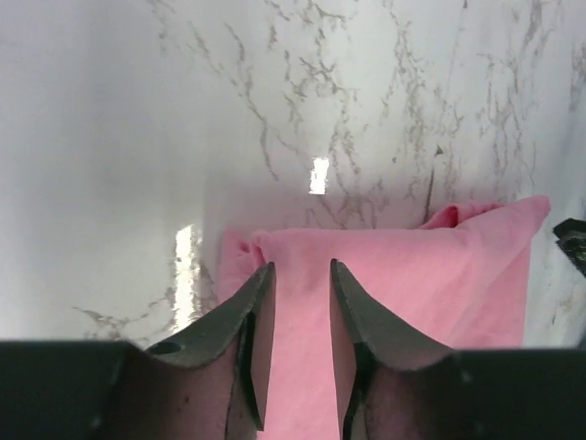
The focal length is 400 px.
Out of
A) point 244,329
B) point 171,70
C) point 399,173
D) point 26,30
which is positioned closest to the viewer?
point 244,329

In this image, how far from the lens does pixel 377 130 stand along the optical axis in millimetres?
215

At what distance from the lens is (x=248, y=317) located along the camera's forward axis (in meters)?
0.094

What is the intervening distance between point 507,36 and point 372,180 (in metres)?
0.132

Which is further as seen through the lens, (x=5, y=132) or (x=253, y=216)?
(x=253, y=216)

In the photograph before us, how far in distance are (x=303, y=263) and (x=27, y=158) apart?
0.108 meters

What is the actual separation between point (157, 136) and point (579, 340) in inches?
21.28

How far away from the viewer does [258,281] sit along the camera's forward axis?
4.80 inches

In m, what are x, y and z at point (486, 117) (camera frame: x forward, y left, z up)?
(0.259, -0.129, 0.068)

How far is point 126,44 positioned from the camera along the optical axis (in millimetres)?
145

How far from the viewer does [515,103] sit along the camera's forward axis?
10.61 inches

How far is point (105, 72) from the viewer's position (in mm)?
144

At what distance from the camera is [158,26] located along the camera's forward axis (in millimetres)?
149

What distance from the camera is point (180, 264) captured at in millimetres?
181

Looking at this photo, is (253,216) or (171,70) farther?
(253,216)

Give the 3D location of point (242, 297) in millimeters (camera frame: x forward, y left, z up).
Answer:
(108, 14, -21)

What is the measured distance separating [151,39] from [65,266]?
9.3cm

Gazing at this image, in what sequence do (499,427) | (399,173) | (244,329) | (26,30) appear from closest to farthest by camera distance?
(499,427), (244,329), (26,30), (399,173)

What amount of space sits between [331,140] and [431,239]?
73mm

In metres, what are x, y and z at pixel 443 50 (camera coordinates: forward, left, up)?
(0.222, -0.085, 0.096)

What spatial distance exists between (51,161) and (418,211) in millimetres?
199

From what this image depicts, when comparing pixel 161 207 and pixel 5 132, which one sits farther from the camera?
pixel 161 207

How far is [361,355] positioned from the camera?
0.234 feet
